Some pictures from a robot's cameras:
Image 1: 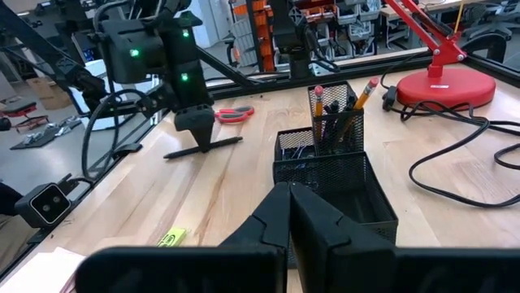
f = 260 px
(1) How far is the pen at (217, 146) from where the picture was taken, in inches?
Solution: around 18.7 in
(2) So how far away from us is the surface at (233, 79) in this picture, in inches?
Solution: around 26.7 in
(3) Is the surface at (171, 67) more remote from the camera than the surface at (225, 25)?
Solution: no
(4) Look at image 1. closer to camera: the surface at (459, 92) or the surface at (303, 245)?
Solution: the surface at (303, 245)
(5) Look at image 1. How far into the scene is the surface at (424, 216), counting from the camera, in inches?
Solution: around 10.4 in
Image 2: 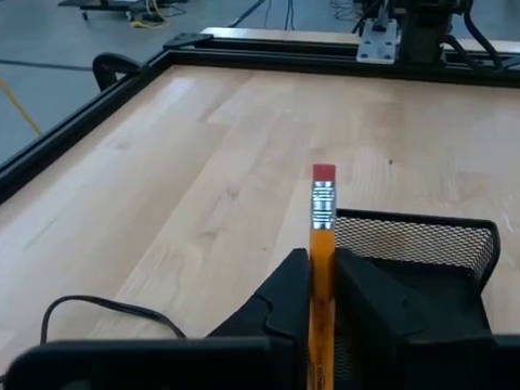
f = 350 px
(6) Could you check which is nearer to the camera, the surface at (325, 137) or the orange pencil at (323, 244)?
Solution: the orange pencil at (323, 244)
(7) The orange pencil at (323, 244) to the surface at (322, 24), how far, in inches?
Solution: around 129.5 in
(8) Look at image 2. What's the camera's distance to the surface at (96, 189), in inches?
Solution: around 13.3 in
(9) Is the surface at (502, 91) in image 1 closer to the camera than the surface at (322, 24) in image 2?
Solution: yes
